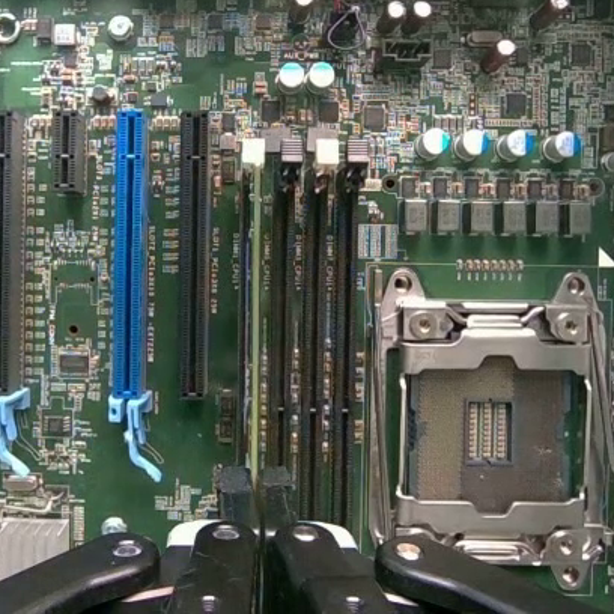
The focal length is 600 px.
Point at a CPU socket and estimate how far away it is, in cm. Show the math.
Position in the image: (491, 420)
Opposite edges: (372, 427), (609, 431)
Apparent size = √((609 − 372)² + (431 − 427)²) = 237 px
Physical size ≈ 7.8 cm
Distance = focal length × physical size / apparent size = 600 × 7.8 / 237 = 19.7 cm
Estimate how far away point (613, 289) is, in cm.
19.1
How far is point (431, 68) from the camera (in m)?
0.193
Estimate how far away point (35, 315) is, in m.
0.196
